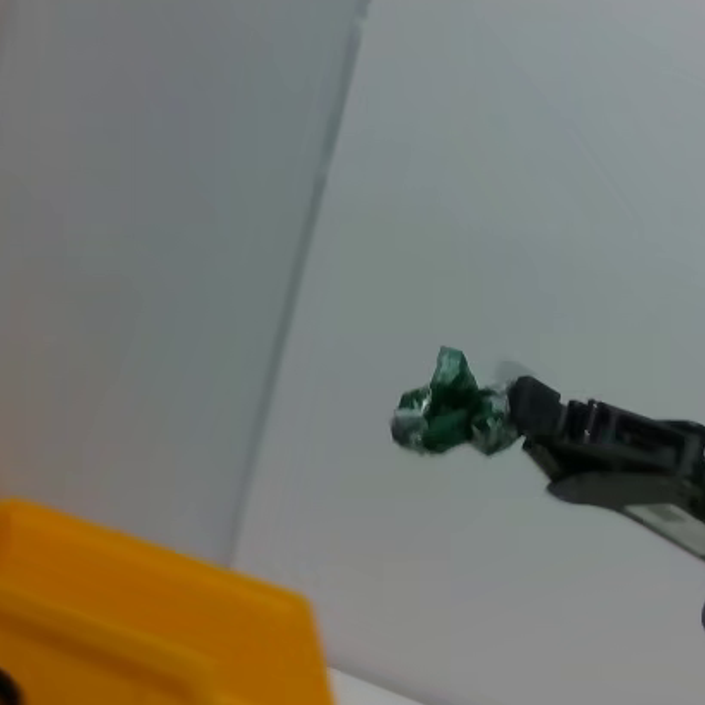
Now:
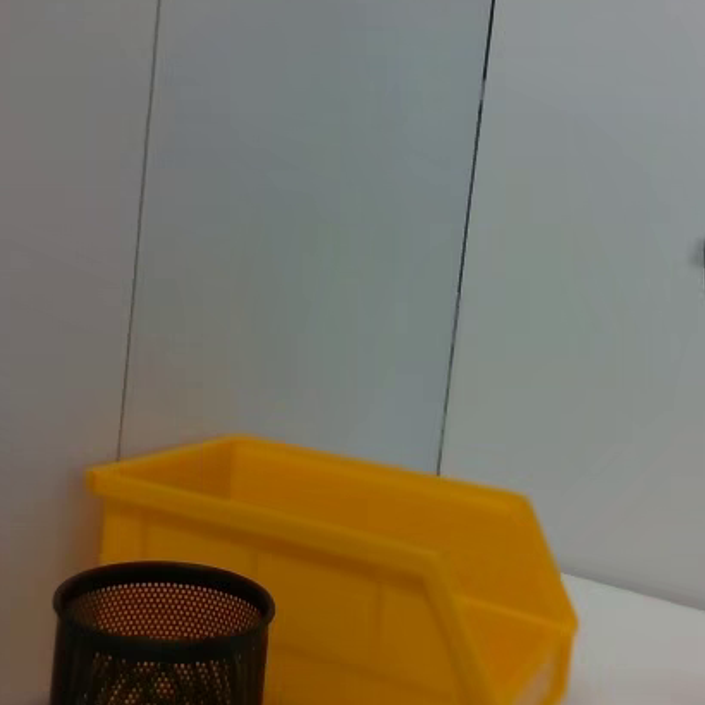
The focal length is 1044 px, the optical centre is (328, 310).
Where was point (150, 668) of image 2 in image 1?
out of view
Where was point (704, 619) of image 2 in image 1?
out of view
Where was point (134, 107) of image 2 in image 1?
out of view
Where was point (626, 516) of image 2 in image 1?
[402, 620]
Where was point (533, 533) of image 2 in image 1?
[308, 638]
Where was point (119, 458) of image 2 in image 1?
out of view
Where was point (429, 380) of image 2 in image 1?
[229, 460]
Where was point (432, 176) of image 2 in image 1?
[263, 257]
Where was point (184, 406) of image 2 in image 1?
out of view
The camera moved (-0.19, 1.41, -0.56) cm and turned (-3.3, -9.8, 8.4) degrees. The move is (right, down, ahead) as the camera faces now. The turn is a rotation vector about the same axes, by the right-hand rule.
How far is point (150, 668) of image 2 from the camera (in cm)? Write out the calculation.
In image 1: out of view, so can't triangulate
Depth ≈ 36.1 cm
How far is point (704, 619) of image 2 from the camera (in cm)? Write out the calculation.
In image 1: out of view, so can't triangulate
Depth ≈ 76.5 cm
